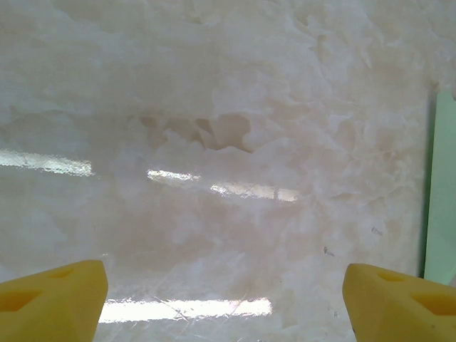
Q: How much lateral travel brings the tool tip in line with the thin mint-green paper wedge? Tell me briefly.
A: Should be 21.2cm to the right.
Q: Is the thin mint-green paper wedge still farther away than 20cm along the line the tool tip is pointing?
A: No.
